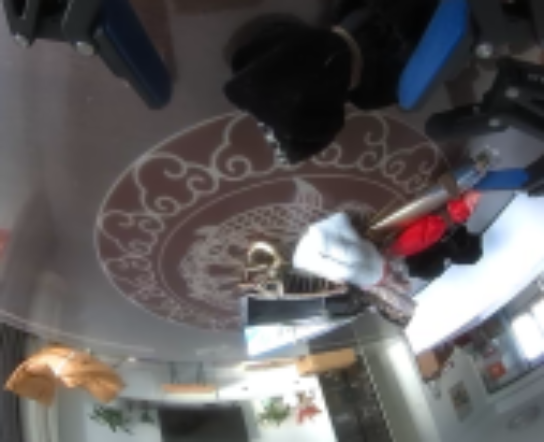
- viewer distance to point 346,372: 310.2 centimeters
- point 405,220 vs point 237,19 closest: Point 237,19
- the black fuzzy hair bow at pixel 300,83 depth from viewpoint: 8.8 centimeters
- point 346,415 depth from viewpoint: 266.8 centimeters
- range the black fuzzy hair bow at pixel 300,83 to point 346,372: 379.2 centimeters
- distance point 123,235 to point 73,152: 7.6 centimeters
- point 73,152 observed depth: 12.5 centimeters
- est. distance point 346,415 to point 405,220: 357.1 centimeters
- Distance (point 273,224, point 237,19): 14.1 centimeters
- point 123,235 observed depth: 18.3 centimeters
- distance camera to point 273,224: 20.2 centimeters
